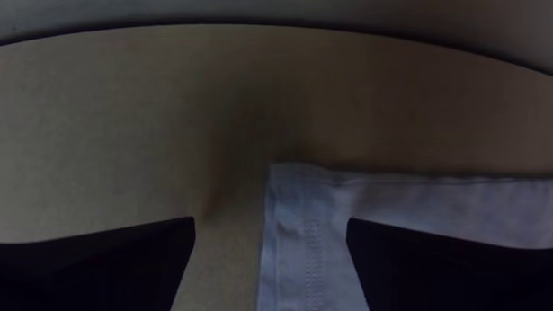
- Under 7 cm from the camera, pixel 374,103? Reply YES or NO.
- NO
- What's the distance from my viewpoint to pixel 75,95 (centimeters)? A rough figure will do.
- Around 13 cm.
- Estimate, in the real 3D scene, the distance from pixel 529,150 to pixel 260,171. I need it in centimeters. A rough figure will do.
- About 19 cm apart.
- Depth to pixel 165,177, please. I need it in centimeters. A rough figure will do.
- Maybe 13 cm.
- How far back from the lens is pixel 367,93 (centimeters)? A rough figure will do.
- I'd say 15 cm.
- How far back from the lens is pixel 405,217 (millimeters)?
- It's 142 mm away.
